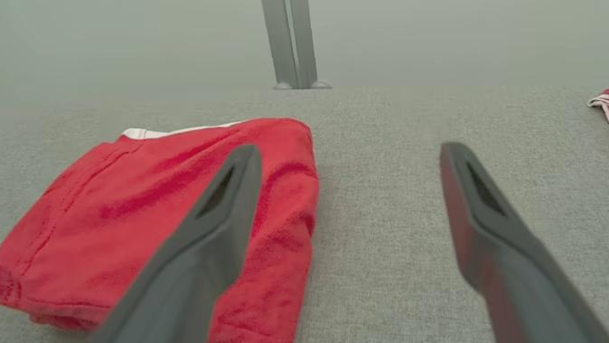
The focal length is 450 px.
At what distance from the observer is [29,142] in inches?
17.68

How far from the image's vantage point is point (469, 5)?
2.202ft

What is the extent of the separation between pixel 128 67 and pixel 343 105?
58.4cm

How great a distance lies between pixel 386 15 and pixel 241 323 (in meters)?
0.612

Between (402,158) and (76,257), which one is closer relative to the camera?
(76,257)

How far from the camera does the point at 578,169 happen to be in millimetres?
307

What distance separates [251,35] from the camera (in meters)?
0.775

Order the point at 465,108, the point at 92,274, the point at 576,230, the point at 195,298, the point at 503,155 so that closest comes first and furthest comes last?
the point at 195,298, the point at 92,274, the point at 576,230, the point at 503,155, the point at 465,108

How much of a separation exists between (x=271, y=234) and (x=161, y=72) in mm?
705

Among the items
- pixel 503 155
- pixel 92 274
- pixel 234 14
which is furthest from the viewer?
pixel 234 14

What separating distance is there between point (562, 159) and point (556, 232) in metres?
0.080

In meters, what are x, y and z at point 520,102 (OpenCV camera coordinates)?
(0.199, -0.063, 0.398)

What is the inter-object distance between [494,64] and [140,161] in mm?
629

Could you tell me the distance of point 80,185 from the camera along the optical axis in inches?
10.54

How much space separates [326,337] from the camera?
9.21 inches

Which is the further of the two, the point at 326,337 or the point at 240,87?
the point at 240,87

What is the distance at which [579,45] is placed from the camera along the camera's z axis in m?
0.675

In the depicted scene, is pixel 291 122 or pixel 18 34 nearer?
pixel 291 122

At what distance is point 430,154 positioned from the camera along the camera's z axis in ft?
1.122

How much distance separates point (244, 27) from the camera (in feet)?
2.523

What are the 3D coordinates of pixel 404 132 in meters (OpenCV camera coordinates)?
(0.084, -0.033, 0.376)

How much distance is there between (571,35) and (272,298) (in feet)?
2.242

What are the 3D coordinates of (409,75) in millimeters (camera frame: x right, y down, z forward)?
(182, -166, 760)
